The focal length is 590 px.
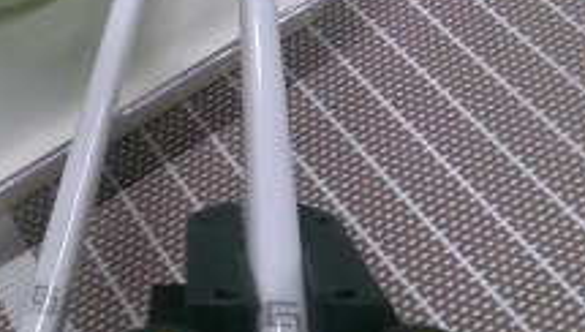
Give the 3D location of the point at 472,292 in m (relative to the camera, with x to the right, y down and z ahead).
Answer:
(0.037, 0.027, 0.128)

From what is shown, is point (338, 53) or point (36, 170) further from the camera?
point (338, 53)

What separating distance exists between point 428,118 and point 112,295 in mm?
84

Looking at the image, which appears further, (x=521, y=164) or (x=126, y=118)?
(x=521, y=164)

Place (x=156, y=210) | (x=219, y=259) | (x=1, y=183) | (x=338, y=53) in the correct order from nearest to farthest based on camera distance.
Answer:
(x=219, y=259)
(x=1, y=183)
(x=156, y=210)
(x=338, y=53)

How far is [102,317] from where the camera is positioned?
4.76 inches

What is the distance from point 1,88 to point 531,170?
0.422 ft

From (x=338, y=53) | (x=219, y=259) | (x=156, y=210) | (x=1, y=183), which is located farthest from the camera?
(x=338, y=53)

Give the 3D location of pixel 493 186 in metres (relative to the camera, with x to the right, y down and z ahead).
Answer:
(0.044, 0.005, 0.139)

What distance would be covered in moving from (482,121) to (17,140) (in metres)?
0.11

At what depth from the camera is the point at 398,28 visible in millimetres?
159

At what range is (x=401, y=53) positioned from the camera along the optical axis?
15.6 cm

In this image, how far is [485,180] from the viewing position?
0.14 meters

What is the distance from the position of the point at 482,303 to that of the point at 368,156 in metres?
0.04

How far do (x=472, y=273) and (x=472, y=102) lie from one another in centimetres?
4.3

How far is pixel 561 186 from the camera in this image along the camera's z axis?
0.14 meters

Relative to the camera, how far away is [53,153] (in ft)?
0.34

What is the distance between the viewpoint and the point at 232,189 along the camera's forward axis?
13.7 centimetres

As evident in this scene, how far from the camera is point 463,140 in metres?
0.14

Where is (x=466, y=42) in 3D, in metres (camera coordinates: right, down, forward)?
(0.042, -0.030, 0.158)

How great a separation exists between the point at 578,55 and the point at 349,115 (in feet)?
0.19

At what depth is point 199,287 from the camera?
3.09 inches

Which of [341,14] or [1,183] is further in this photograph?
[341,14]
